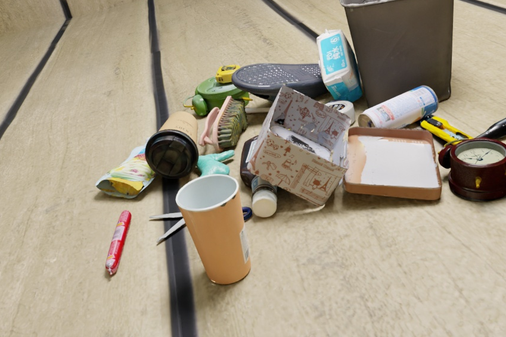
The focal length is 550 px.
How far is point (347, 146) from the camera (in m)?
0.774
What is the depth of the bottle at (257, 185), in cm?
87.2
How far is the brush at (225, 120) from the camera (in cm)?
105.2
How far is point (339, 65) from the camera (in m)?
1.055
